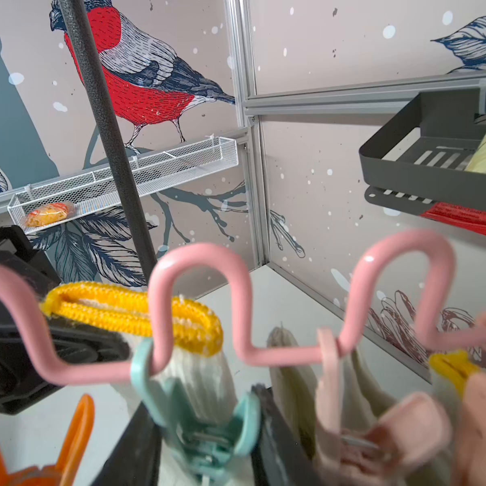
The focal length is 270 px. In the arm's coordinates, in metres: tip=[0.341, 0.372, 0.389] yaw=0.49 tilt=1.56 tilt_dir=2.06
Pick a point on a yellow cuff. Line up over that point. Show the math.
Yellow cuff: at (133, 316)
Where the gripper would land: (206, 395)
Gap right in the image: about -0.023 m
Gap up in the image: about 0.016 m
Image right, in the arm's axes = (cos(yaw), sin(yaw)) = (cos(0.49), sin(0.49)) = (0.882, 0.471)
Image up, in the arm's axes = (-sin(yaw), cos(yaw)) = (-0.471, 0.882)
Move = gap right * image right + gap up * image up = -0.023 * (0.882, 0.471) + 0.016 * (-0.471, 0.882) = (-0.028, 0.003) m
Target = tip + move = (0.341, 0.372) + (-0.028, 0.003) = (0.313, 0.375) m
Length of the move = sqrt((-0.028)^2 + 0.003^2) = 0.028 m
Already lined up (within 0.02 m)? 0.028 >= 0.02, so no
